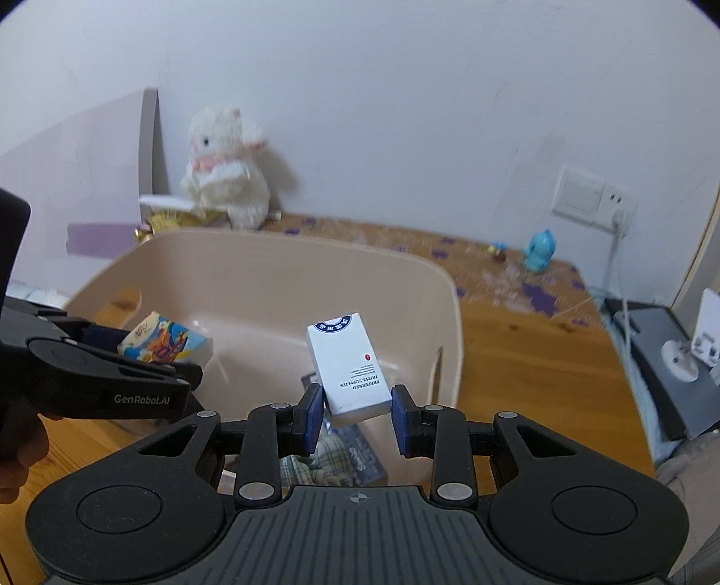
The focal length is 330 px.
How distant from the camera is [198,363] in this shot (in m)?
0.211

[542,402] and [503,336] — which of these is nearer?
[542,402]

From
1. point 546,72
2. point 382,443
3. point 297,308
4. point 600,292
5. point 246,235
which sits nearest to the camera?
point 382,443

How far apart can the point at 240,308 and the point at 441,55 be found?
0.470m

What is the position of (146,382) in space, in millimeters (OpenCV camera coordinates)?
(-93, 29, 123)

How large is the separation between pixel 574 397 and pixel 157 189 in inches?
34.13

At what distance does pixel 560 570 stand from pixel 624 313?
569mm

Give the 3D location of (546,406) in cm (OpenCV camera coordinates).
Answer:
(19.2, 9.2, 29.7)

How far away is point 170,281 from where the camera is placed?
1.044ft

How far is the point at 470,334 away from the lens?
0.377 meters

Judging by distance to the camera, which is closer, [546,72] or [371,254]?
[371,254]

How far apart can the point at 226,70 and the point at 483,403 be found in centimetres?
66.1

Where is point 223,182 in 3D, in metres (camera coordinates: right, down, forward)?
(-0.211, -0.208, 0.463)

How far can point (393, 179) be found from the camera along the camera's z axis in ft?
1.777

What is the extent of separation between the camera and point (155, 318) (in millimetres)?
223

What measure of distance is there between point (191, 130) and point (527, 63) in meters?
0.552

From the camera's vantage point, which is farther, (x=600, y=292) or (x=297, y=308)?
(x=600, y=292)

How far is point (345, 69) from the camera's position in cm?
43.4

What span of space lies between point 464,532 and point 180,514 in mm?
49

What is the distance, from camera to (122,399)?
11.1 centimetres

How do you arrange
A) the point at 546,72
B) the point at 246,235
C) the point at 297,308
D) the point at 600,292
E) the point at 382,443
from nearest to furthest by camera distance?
the point at 382,443 → the point at 246,235 → the point at 297,308 → the point at 546,72 → the point at 600,292

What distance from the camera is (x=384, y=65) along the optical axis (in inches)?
16.51

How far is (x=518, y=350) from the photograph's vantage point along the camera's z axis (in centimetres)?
35.9
